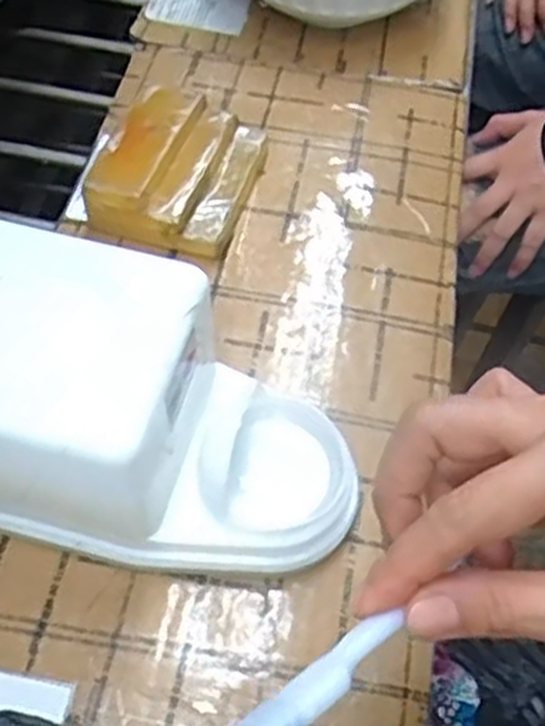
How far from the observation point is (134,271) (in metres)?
0.364

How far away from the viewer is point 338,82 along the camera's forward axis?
1.929 ft

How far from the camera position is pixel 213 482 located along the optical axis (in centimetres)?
39.1

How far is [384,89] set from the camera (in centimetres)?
58.7

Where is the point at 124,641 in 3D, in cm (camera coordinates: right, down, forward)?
(-6.3, 11.8, 37.8)

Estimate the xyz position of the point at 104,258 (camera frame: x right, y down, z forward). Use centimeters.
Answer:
(-7.1, -4.4, 36.6)

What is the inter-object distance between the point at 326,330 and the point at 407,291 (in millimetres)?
57

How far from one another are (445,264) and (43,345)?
252 mm

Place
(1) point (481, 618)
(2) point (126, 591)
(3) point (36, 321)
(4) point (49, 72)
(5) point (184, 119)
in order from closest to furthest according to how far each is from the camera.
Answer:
(1) point (481, 618)
(3) point (36, 321)
(2) point (126, 591)
(5) point (184, 119)
(4) point (49, 72)

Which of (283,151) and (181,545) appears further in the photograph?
(283,151)

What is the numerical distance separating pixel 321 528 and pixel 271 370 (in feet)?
0.337

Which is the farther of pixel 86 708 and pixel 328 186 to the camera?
pixel 328 186

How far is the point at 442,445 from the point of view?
0.264m

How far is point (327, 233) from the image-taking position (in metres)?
0.506

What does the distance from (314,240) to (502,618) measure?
0.975 feet

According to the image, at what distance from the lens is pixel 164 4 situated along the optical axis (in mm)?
639

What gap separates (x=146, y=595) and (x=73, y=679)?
44mm

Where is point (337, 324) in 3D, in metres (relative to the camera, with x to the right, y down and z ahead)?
(0.036, -0.021, 0.472)

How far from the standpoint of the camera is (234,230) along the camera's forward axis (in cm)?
50.6

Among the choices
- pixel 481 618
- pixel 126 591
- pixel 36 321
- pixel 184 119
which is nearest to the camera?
pixel 481 618

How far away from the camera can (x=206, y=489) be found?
389 millimetres

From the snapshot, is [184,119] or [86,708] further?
[184,119]

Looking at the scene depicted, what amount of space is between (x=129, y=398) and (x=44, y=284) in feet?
0.218
